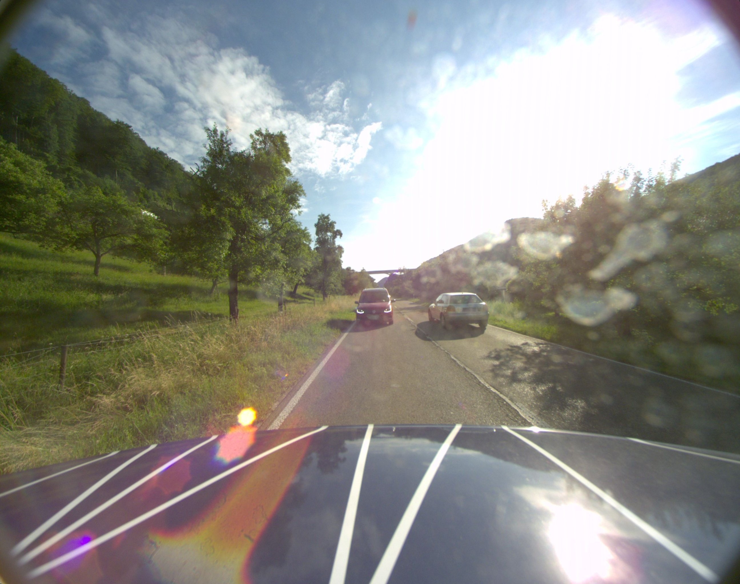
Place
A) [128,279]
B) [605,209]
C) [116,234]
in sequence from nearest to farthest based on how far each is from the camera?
[605,209] → [116,234] → [128,279]

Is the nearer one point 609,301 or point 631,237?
point 631,237

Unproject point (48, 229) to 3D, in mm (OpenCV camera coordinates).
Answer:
(-14998, -3007, 12048)

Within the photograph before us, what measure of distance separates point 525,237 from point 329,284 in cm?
2041

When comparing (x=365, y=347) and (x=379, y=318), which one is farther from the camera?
(x=379, y=318)

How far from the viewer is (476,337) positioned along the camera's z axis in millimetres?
8928

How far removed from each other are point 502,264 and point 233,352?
233ft

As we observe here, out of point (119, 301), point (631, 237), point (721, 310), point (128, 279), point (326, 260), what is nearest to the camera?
point (631, 237)

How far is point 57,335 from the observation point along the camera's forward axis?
7.68 m

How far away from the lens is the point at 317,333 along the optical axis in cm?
943

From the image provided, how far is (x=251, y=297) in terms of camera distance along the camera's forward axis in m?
20.6

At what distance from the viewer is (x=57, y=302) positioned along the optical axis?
9.50 metres

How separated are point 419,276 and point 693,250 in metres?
48.2

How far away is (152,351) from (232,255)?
495 centimetres

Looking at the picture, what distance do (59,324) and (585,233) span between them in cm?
1720

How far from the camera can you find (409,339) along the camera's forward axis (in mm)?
8896

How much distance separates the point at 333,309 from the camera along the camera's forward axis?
58.7 ft

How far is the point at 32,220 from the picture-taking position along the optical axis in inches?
437

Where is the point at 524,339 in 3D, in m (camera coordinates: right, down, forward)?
(4.89, 1.43, 8.33)

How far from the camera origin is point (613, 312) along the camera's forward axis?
1163cm

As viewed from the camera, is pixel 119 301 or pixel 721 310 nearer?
pixel 721 310

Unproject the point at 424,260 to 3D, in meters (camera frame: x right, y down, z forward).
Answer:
(12.88, -8.32, 63.13)

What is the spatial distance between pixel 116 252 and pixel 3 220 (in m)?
4.17
